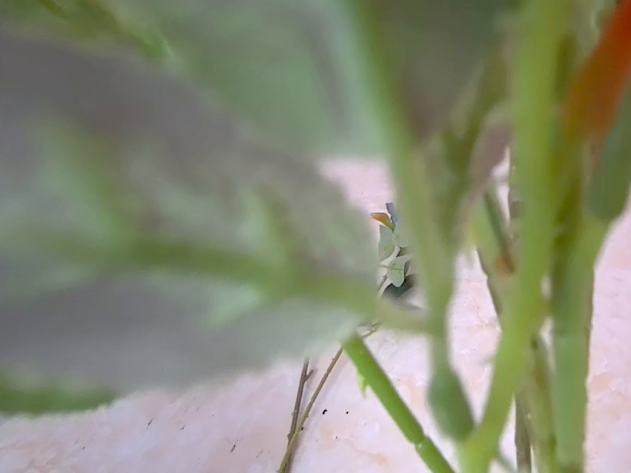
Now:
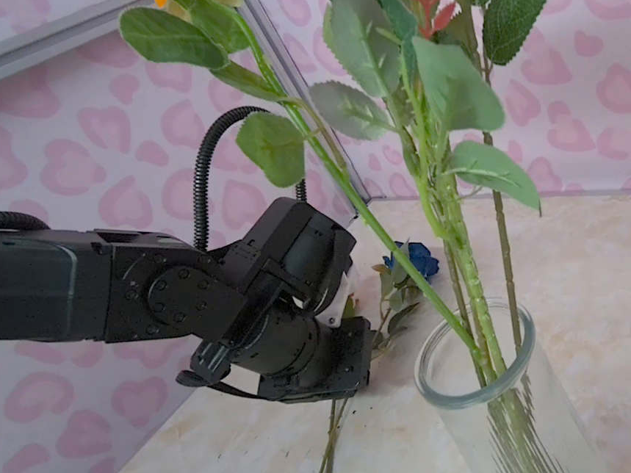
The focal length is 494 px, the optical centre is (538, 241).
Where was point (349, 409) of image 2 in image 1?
[319, 407]
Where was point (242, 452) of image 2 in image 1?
[177, 424]
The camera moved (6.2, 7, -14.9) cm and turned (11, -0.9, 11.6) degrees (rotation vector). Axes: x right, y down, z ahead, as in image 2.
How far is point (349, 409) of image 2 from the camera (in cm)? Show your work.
In image 1: (319, 407)
Lens distortion: small, but non-square pixels can throw off triangulation
Depth by eye ≈ 53.5 cm
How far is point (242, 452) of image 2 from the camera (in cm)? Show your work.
In image 1: (177, 424)
Lens distortion: small, but non-square pixels can throw off triangulation
Depth by eye ≈ 53.8 cm
